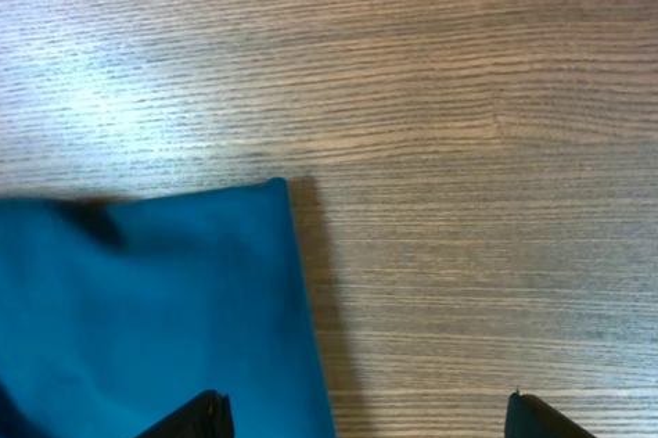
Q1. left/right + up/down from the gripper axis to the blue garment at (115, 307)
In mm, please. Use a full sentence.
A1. The sideways and vertical offset from the gripper's axis to the blue garment at (115, 307) is 111 mm to the left and 33 mm down.

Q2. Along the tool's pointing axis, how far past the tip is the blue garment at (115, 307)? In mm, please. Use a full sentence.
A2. In the gripper's forward direction, the gap from the tips to the blue garment measures 94 mm.

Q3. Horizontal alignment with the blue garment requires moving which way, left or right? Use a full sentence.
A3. Relative to the end effector, the blue garment falls on the left.

